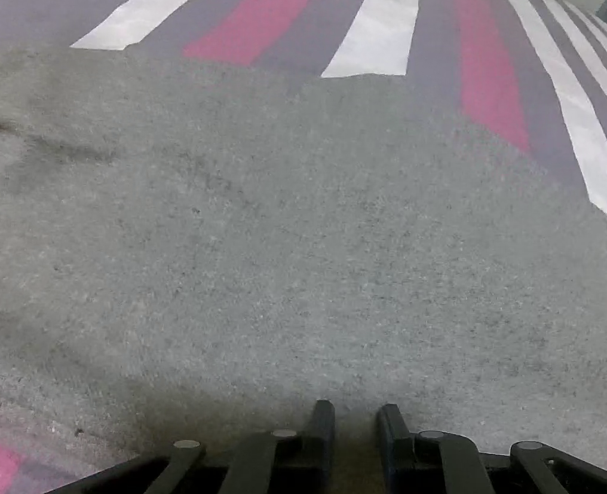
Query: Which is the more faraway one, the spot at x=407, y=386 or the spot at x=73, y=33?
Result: The spot at x=73, y=33.
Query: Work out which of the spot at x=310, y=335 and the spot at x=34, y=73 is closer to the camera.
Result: The spot at x=310, y=335.
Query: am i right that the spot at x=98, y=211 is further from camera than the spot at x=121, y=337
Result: Yes.
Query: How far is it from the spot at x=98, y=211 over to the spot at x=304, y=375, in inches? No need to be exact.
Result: Roughly 4 in.
